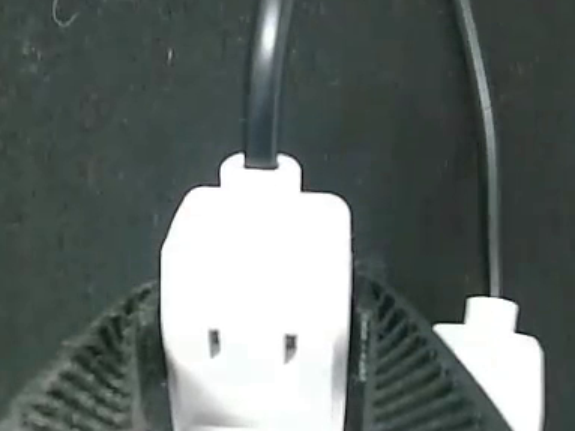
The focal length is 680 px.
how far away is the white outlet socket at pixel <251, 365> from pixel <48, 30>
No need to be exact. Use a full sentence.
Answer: The distance of pixel <48, 30> from the white outlet socket at pixel <251, 365> is about 9 centimeters.
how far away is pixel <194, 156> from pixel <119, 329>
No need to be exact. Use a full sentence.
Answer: The distance of pixel <119, 329> from pixel <194, 156> is about 5 centimeters.
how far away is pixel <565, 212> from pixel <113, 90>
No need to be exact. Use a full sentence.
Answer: The distance of pixel <113, 90> from pixel <565, 212> is about 11 centimeters.
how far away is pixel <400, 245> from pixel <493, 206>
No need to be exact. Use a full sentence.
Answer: The distance of pixel <493, 206> from pixel <400, 245> is about 3 centimeters.
